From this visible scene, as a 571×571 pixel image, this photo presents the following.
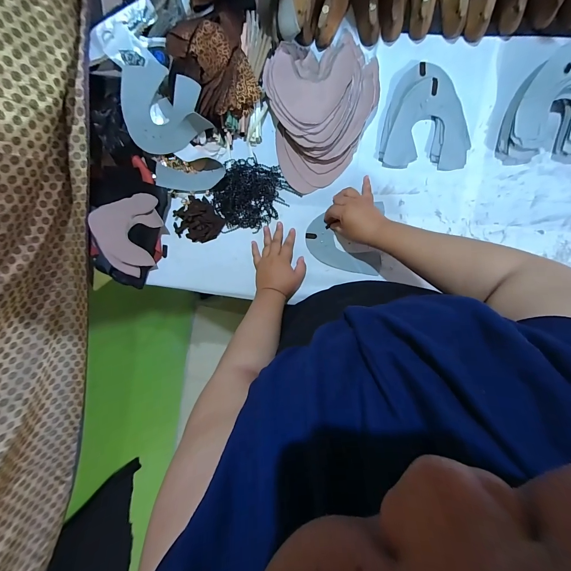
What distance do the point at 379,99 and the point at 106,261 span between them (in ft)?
2.308

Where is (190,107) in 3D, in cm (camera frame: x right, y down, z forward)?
(-20.7, -38.6, 59.3)

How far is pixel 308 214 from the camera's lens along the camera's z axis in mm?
620

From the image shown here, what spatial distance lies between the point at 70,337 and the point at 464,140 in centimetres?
105.0

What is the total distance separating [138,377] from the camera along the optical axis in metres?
1.139

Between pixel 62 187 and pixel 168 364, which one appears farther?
pixel 168 364

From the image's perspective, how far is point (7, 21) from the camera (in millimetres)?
456

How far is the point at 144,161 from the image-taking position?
0.633 metres

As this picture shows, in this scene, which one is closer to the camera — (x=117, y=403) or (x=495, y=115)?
(x=495, y=115)

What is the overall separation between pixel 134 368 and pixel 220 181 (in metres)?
0.880

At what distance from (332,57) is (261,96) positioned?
0.534 feet

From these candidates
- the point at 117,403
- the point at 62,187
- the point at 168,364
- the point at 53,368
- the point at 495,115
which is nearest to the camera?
the point at 495,115

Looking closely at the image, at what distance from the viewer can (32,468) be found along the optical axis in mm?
716

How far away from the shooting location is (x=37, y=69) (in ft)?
1.651

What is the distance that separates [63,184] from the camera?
64.8 cm

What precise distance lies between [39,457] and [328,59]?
1.175 meters

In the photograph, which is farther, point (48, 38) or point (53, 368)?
point (53, 368)

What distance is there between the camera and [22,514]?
2.324 ft

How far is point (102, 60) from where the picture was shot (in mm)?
599

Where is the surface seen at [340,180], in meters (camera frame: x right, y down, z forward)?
(0.120, -0.229, 0.598)

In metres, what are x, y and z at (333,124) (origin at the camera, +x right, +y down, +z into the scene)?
(0.095, -0.324, 0.552)

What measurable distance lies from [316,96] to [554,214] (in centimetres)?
53.0

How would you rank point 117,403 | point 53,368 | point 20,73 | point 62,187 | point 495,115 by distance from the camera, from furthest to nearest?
1. point 117,403
2. point 53,368
3. point 62,187
4. point 495,115
5. point 20,73
